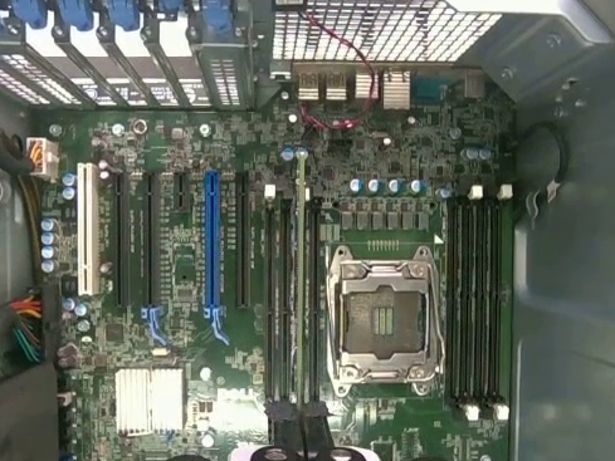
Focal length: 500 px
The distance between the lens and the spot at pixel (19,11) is 8 inches.
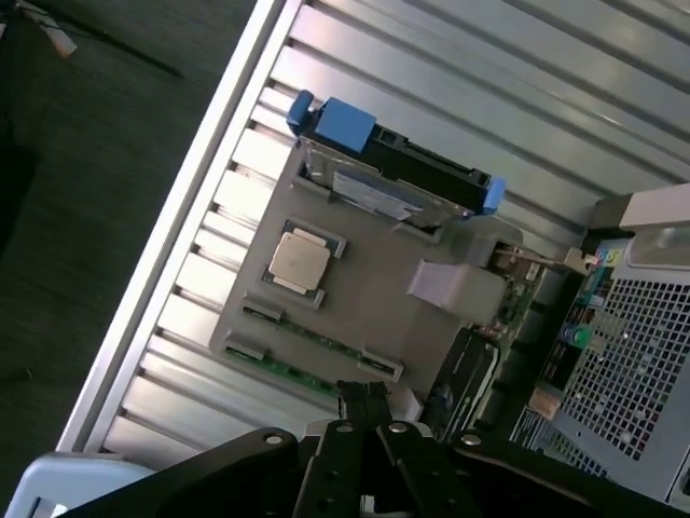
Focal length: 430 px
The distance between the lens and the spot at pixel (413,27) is 15 inches.
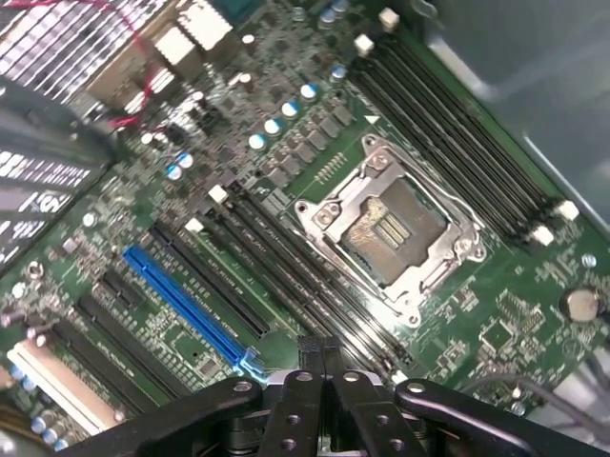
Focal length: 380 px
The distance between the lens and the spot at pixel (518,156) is 9 inches.
